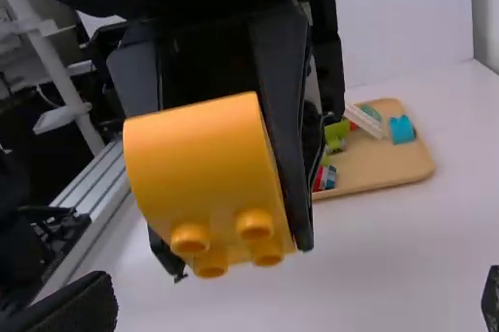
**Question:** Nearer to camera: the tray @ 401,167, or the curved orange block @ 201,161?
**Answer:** the curved orange block

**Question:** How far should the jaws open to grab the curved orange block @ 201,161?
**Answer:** about 0.034 m

